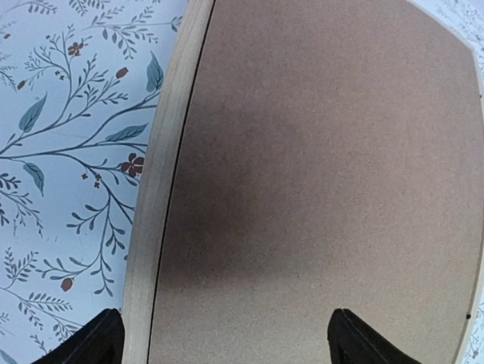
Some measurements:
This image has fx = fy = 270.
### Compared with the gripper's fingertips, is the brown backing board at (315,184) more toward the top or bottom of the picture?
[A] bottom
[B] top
B

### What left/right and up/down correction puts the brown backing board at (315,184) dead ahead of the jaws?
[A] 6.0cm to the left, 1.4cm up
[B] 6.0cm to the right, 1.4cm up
B

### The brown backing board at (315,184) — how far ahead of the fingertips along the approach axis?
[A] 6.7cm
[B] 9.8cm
B

